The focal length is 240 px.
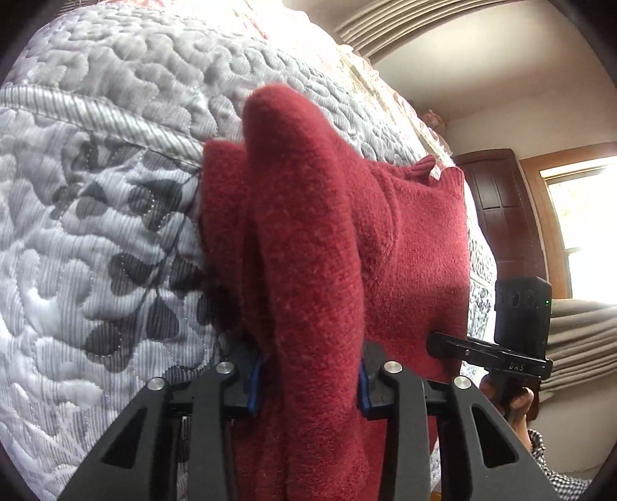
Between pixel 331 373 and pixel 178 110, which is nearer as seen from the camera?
pixel 331 373

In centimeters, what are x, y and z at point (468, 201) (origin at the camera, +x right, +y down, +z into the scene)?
(89.4, -33.6, 107.1)

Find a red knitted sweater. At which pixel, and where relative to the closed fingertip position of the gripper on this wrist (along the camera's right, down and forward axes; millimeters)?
(347, 239), offset (13, -42, -54)

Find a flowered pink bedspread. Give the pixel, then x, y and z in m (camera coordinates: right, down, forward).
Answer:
[386, 89], at (0.377, -0.837, 0.877)

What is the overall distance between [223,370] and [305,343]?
0.104 feet

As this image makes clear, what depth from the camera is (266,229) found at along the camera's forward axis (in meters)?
0.08

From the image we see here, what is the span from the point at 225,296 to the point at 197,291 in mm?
16

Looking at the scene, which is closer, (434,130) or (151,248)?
(151,248)

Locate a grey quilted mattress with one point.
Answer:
[96,174]

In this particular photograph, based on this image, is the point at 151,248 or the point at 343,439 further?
the point at 151,248

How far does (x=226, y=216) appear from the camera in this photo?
0.323ft

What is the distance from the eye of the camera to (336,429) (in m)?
0.07

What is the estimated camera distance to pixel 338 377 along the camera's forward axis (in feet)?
0.24

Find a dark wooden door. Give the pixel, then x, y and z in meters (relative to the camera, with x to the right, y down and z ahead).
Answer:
(498, 208), at (1.241, -0.349, 1.153)

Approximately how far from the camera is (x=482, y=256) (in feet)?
1.28

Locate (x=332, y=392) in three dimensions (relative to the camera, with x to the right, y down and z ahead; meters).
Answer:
(0.008, 0.044, 0.071)

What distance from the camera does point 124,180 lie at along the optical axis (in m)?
0.08

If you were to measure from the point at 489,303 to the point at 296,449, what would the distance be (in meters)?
0.60

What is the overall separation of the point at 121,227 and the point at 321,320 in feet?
0.31

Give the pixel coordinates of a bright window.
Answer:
[579, 216]

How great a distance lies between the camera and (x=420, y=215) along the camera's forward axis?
16.7cm

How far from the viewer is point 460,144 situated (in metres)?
1.44
